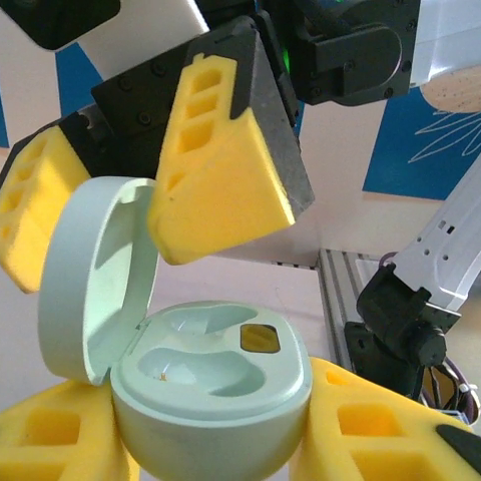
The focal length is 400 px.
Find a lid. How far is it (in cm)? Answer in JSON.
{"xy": [85, 281], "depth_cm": 6.8}
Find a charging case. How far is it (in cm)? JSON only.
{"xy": [210, 378], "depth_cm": 8.3}
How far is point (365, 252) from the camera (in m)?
0.745
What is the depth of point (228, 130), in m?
0.092
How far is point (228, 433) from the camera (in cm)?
6.8
